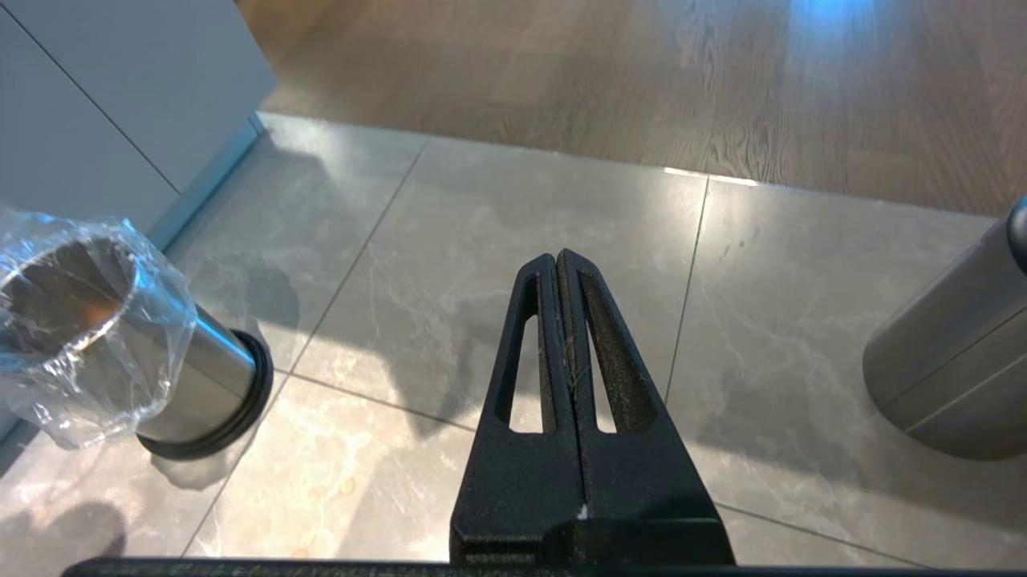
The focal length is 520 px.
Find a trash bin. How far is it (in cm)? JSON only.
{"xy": [123, 365], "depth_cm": 59.0}
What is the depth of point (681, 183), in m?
0.972
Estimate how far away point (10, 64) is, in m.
0.679
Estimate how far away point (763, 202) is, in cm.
92.5
